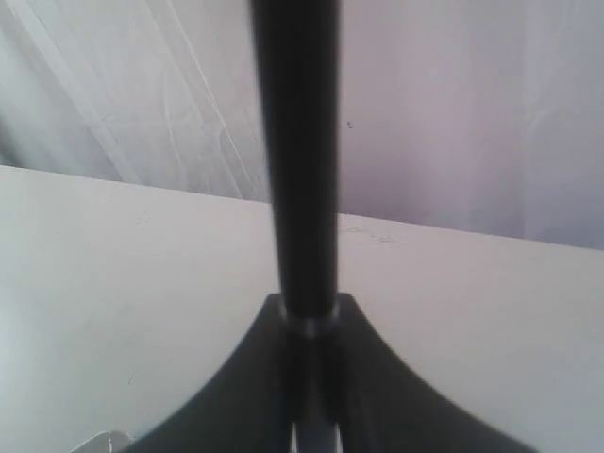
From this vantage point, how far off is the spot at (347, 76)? ~59.3 cm.
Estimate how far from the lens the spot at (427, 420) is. ~6.5 cm.
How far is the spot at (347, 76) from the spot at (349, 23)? ~6.9 cm.
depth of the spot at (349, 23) ~54.5 cm.
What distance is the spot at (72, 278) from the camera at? ~67.8 cm.
